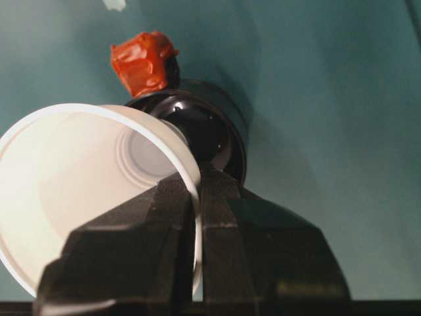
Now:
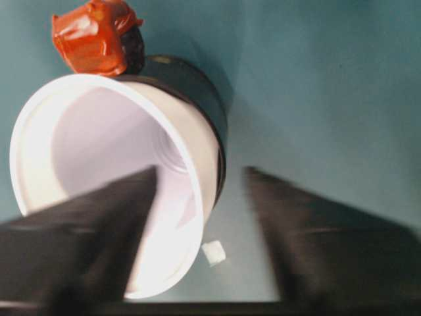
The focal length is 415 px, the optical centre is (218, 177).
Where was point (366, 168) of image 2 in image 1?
[372, 176]
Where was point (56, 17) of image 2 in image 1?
[114, 46]
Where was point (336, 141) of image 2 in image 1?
[344, 152]
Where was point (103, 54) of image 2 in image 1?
[150, 73]
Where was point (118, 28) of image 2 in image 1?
[161, 55]
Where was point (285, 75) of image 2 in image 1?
[298, 95]
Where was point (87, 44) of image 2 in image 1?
[138, 66]
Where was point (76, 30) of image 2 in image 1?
[130, 55]
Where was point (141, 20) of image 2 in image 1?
[177, 51]
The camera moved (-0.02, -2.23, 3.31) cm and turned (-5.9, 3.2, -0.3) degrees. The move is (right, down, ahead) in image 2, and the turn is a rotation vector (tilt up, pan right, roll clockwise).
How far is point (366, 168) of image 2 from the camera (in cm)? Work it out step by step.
Match in image 1: (372, 176)
Lens distortion: small
Without the rotation = (372, 176) rotated by (5.9, -3.2, 0.3) degrees = (347, 134)
Parallax in y = 134 - 168 = -34 px
Pixels from centre = 134 - 177 = -43 px
Depth = (focal length * move down - pixels from centre * move ahead) / parallax = (415 * (-2.23) - (-43) * 3.31) / (-34) = (-925.45 - (-142.33)) / (-34) = -783.12 / (-34) = 23.0 cm
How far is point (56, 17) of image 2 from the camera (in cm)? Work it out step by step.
Match in image 1: (114, 46)
Lens distortion: small
Without the rotation = (114, 46) rotated by (5.9, -3.2, 0.3) degrees = (85, -6)
Parallax in x = 85 - 56 = 29 px
Pixels from centre = 85 - 218 = -133 px
Depth = (focal length * move right - pixels from centre * move ahead) / parallax = (415 * (-0.02) - (-133) * 3.31) / 29 = (-8.3 - (-440.23)) / 29 = 431.93 / 29 = 14.9 cm
